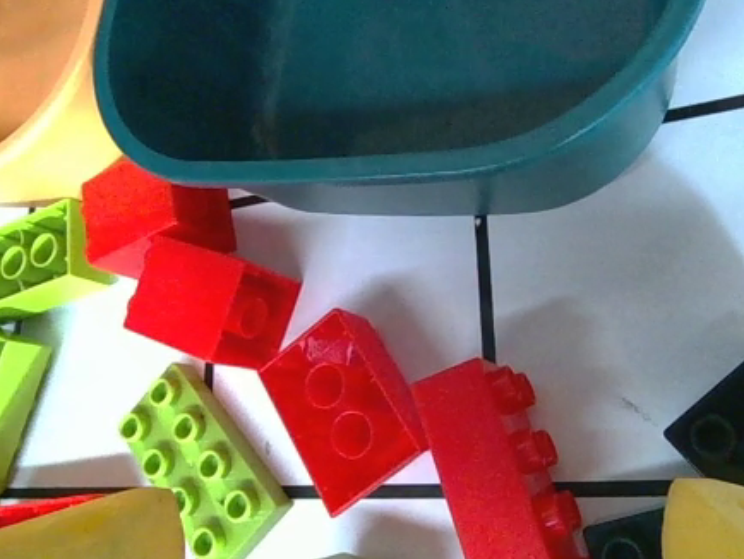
1. From the camera's perspective, should a hand pushing the green brick seen at 189,448 sideways toward the gripper start on its left or right side?
left
2. If the dark teal tray seen at 504,84 were slid straight up to the top edge of the photo, would it still be in the left half?
no
